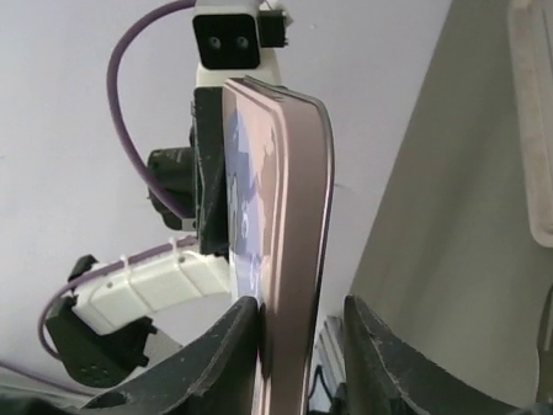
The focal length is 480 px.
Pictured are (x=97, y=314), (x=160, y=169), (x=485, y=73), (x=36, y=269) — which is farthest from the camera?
(x=36, y=269)

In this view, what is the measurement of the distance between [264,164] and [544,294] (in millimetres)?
340

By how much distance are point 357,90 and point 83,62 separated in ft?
1.496

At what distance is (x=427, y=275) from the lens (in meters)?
0.594

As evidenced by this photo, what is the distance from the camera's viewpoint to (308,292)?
125 mm

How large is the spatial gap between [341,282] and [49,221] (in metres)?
0.542

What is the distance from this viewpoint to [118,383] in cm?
53.7

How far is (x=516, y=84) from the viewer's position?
19.54 inches

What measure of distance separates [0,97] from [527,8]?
776mm

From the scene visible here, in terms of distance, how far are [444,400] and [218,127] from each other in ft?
0.820

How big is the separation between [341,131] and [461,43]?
0.842ft

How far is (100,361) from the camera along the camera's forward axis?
516mm

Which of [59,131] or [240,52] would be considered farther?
[59,131]

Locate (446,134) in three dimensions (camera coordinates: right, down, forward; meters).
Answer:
(0.233, -0.099, 0.651)

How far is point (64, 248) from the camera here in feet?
2.875

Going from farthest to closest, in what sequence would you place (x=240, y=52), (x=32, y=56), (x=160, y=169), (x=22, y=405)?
(x=32, y=56) > (x=160, y=169) > (x=240, y=52) > (x=22, y=405)

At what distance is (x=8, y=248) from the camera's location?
2.854 feet

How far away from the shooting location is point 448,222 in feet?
1.898

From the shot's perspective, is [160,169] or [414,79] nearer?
[160,169]

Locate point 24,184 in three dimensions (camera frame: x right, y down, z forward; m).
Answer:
(-0.424, -0.038, 0.847)

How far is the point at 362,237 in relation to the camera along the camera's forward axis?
91.9cm

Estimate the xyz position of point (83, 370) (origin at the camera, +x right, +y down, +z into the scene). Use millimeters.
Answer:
(-209, 176, 526)

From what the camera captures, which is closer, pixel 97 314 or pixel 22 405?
pixel 22 405
